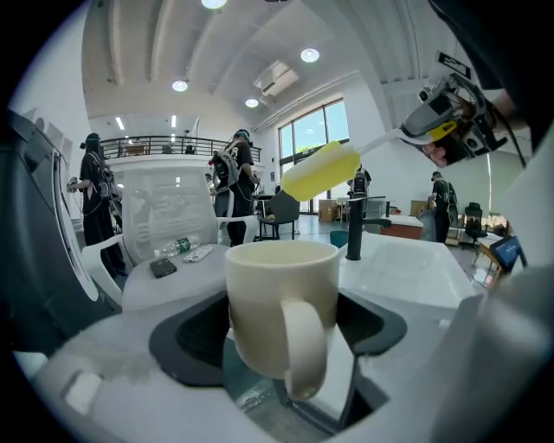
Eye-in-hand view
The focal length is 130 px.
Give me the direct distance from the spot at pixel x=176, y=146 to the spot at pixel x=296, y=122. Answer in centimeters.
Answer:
Best guess: 499.7 centimeters.
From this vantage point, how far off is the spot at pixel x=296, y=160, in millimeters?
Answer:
It's 5062 millimeters away.
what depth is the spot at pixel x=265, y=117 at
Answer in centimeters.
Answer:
Depth: 497.2 centimeters.
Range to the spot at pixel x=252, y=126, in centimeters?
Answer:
About 543.9 centimeters from the camera.
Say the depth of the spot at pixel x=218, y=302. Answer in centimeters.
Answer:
The depth is 7.7 centimeters.
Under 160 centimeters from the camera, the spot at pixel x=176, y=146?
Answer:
No
